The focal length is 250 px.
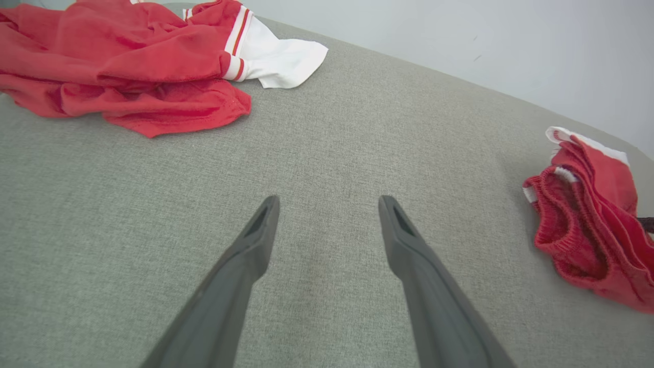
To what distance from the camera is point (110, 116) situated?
17.7 centimetres

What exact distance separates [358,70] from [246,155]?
19.9cm

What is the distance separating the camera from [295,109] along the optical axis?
0.237 meters

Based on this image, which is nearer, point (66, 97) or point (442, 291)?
point (442, 291)

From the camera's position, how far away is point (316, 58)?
281 millimetres

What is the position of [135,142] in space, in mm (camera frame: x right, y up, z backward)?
(-142, 25, -183)

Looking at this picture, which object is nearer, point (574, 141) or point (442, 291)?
point (442, 291)

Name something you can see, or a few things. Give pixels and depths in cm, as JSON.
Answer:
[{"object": "red shirt", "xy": [128, 66], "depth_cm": 17.4}]

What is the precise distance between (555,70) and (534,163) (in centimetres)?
47.0

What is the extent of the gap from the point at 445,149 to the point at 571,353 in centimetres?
19.2

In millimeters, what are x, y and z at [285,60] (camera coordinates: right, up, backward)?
(-41, 122, -260)

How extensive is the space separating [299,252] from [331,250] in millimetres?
23

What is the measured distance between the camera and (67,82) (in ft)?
0.545

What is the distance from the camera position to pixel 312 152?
21.1cm

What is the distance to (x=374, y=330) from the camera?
0.515 feet

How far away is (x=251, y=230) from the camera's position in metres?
0.087

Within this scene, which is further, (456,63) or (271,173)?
(456,63)

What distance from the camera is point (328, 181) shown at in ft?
0.654
